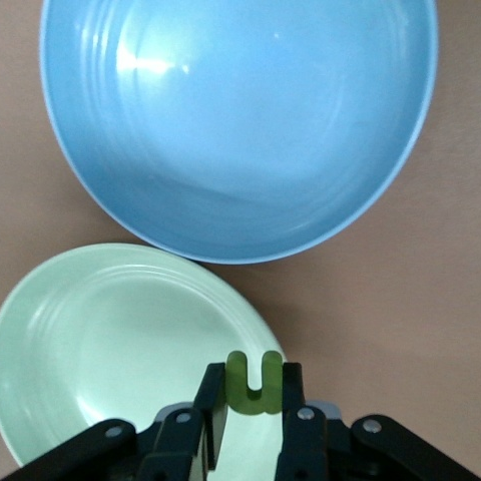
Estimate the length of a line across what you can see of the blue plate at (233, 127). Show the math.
True size ~ 19.1 cm
Edge pixels: (55, 131), (419, 131)
Size in pixels = 419 - 55 = 364 px
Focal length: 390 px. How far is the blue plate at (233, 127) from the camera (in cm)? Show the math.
Distance from the camera = focal length * true size / size in pixels = 390 * 19.1 / 364 = 20.5 cm
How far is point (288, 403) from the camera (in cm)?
12.6
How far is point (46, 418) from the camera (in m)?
0.263
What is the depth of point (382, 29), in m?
0.193
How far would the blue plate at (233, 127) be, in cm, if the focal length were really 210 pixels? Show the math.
Distance from the camera = focal length * true size / size in pixels = 210 * 19.1 / 364 = 11.0 cm
